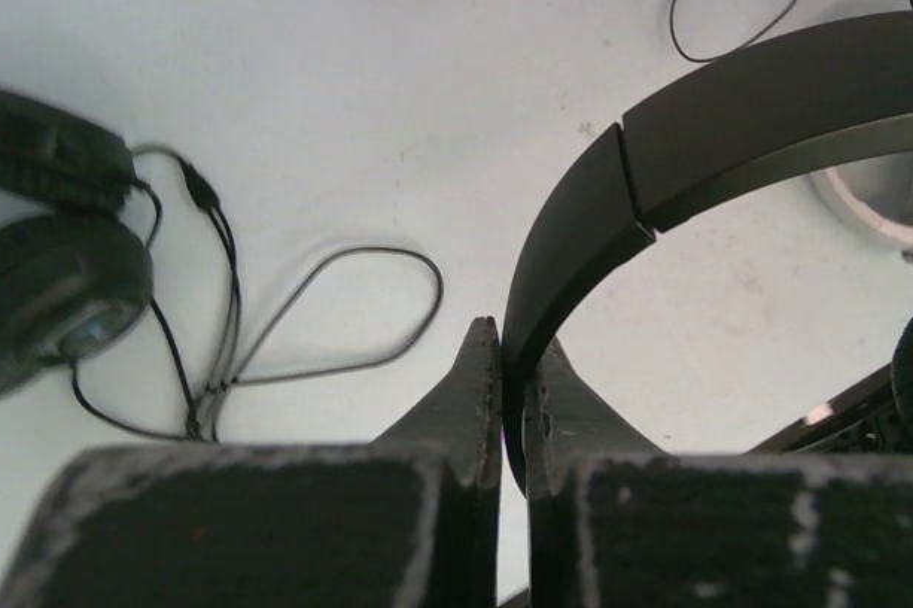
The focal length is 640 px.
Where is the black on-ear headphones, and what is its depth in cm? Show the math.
Position in the image: (42, 294)
Edge pixels: (12, 92), (40, 369)
Size in the image = √((40 − 12)² + (369 − 92)²) = 278 px
Physical size ≈ 15.1 cm
Distance = focal length × physical size ÷ size in the image = 640 × 15.1 ÷ 278 = 34.8 cm
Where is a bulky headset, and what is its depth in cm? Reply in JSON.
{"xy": [863, 87], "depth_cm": 7.9}
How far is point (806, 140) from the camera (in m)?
0.077
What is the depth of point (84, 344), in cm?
36.7
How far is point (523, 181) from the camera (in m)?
0.470
